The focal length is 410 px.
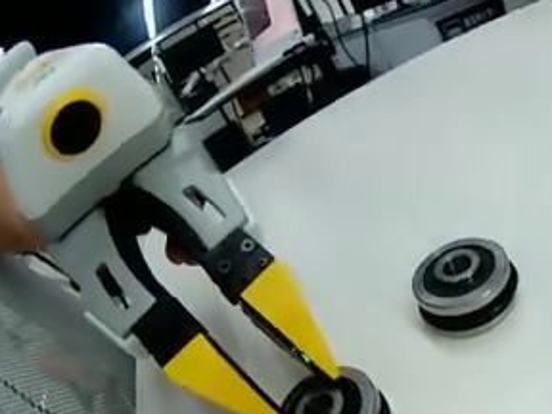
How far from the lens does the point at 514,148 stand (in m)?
0.238

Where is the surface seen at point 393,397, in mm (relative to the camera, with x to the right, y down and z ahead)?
(43, 72, 137)

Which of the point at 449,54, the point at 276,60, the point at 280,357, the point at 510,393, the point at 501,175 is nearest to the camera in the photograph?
the point at 510,393

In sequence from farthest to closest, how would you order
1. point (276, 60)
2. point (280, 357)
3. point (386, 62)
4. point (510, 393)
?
point (386, 62) → point (276, 60) → point (280, 357) → point (510, 393)

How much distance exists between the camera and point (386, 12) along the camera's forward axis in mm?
2414

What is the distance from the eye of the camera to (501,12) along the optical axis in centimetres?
182.7

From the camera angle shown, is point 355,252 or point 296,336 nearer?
point 296,336

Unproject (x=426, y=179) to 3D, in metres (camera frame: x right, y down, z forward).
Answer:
(0.104, -0.021, 0.269)

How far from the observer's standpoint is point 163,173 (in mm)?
162

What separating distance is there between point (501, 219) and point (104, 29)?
5100 mm

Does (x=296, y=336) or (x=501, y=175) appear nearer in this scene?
(x=296, y=336)

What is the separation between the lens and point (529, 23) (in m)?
0.535

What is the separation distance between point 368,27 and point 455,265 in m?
2.446

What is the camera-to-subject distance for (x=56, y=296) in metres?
0.306

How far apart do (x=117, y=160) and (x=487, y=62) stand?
1.561 feet

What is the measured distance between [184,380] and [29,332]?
19.9 cm

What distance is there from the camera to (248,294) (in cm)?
14.7

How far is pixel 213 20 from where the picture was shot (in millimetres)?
4645

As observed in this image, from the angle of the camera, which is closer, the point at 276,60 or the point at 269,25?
the point at 276,60

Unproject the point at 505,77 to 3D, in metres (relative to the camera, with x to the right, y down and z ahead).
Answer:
(0.237, -0.146, 0.369)

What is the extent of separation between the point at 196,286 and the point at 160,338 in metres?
0.198

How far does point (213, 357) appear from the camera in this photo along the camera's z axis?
136 millimetres

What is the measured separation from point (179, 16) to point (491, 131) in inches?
204.38
